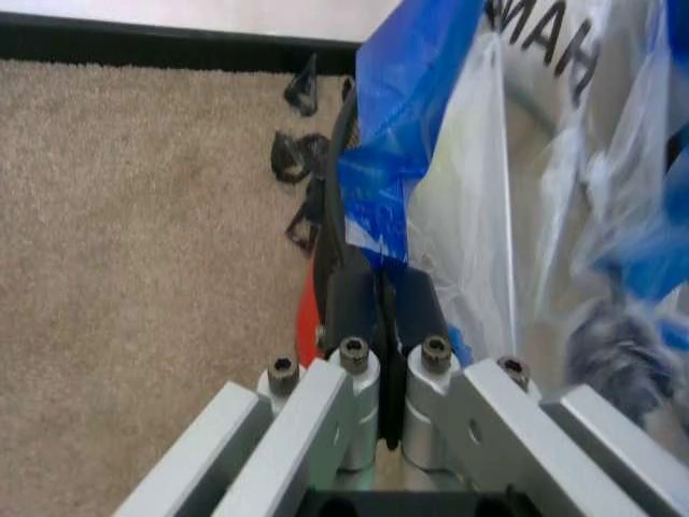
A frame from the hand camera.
Compute the depth of the spot at column 283, row 248 in camera coordinates.
about 18.7 inches
Estimate depth: the spot at column 102, row 179.
about 16.6 inches
Does the spot at column 39, row 437 appear deeper in the image than the spot at column 377, row 361?
yep
What distance separates the spot at column 102, row 179 from the spot at column 283, row 248?
about 8.9 inches
Quick one: depth of the spot at column 112, row 457?
about 13.6 inches
which is nearer, the spot at column 433, row 441 or the spot at column 17, row 471
the spot at column 433, row 441
Calculate the distance from the spot at column 39, row 437 to the spot at column 377, row 361.
about 15.8 inches
